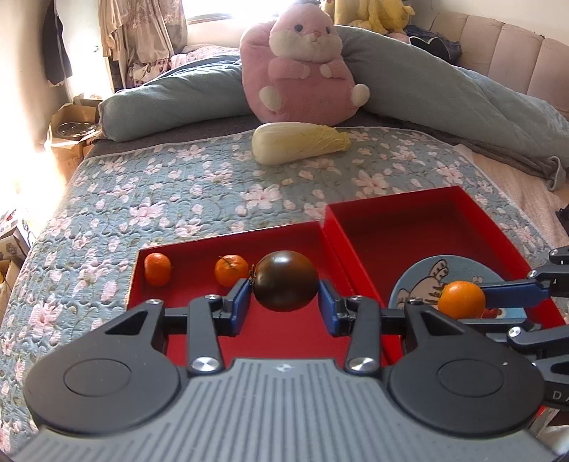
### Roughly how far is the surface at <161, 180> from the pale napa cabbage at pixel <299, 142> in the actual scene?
0.280m

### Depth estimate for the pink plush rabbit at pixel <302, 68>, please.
Estimated at 0.559m.

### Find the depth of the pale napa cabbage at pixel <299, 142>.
I'd say 0.495m.

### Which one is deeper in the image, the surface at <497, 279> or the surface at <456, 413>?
I'd go with the surface at <497, 279>.

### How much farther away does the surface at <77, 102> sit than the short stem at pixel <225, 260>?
Roughly 1.163m farther from the camera.

